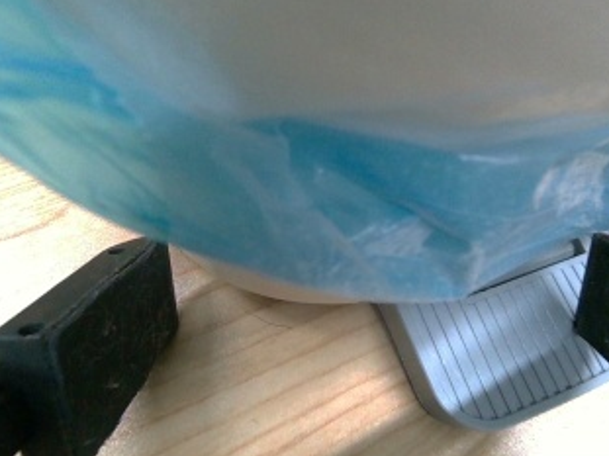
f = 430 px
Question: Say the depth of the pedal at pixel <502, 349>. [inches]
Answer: 3.6 in

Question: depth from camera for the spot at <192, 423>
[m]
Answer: 0.091 m

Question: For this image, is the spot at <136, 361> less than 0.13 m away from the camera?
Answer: Yep

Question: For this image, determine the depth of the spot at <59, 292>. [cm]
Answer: 6.6 cm

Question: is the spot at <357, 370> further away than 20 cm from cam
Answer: Nope

